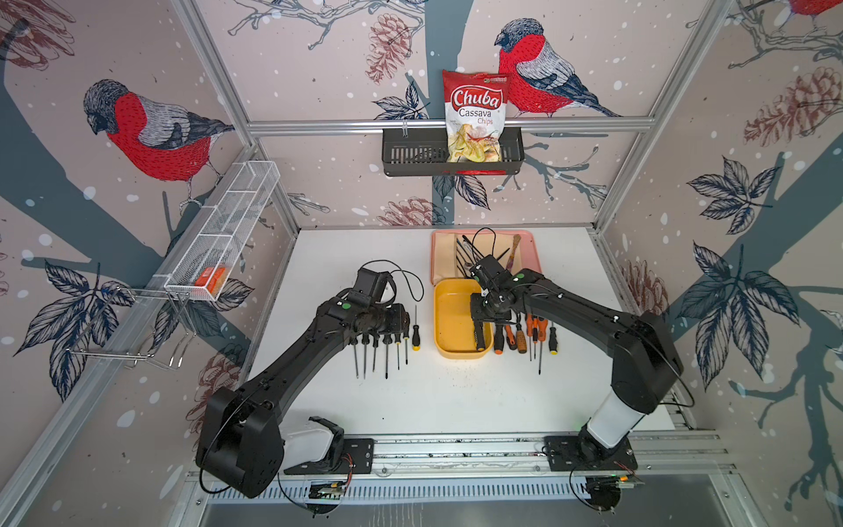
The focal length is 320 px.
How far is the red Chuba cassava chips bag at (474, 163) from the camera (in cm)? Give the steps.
Edge pixels: (449, 163), (500, 163)
Real size ~ 14.3 cm
Apparent size = 500 - 449 = 51 px
Distance = focal length * real size / apparent size = 320 * 14.3 / 51 = 89.7 cm
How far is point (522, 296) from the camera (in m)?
0.609
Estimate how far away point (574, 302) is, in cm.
54.8
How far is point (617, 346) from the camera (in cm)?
45.8
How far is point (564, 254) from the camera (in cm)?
114.9
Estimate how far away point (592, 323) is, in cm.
50.6
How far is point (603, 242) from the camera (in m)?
1.247
